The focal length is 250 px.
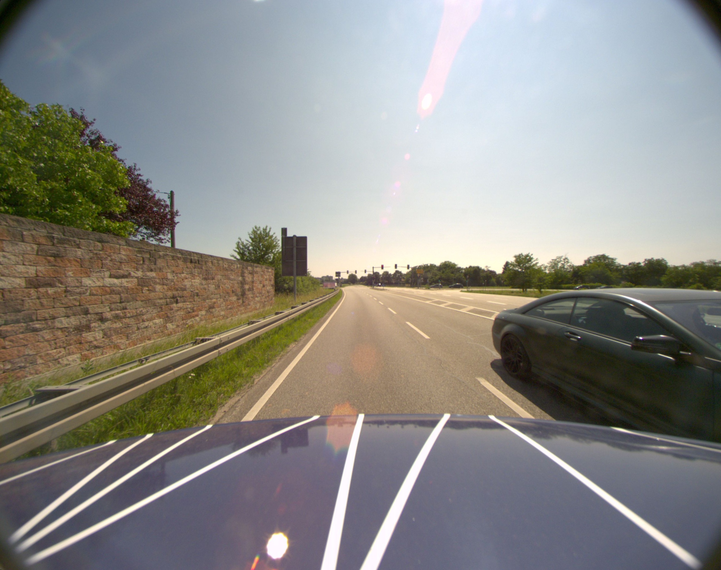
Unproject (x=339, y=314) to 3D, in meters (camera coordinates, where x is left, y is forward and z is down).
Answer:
(1.21, 13.67, 1.46)

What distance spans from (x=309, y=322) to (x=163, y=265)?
570cm

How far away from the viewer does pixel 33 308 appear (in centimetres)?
350

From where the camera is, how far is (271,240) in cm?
2501

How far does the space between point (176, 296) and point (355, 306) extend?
12913mm

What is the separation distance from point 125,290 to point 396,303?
1690 centimetres

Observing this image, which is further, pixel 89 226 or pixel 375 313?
pixel 375 313

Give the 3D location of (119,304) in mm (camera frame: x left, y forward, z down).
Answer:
(4598, 4797, 312)

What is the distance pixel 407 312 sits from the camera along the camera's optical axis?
14.5 meters

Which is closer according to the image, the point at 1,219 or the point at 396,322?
the point at 1,219

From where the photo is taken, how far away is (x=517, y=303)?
14.2 feet

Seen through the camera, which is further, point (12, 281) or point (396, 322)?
point (396, 322)

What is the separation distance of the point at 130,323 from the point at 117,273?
1.02 m

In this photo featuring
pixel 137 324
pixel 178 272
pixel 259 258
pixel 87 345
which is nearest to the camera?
pixel 87 345

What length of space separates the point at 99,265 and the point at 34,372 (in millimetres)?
1829

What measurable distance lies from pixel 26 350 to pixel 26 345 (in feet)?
0.23

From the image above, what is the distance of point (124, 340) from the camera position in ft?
16.1

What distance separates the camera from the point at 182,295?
6546mm

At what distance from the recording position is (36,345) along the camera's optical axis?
3.55 metres

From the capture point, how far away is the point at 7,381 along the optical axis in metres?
3.24

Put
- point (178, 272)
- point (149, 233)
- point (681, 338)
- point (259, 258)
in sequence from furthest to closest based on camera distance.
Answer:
point (259, 258) → point (149, 233) → point (178, 272) → point (681, 338)

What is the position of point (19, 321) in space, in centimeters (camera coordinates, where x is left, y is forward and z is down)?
(455, 337, 44)

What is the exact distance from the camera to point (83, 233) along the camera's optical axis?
4.70 m
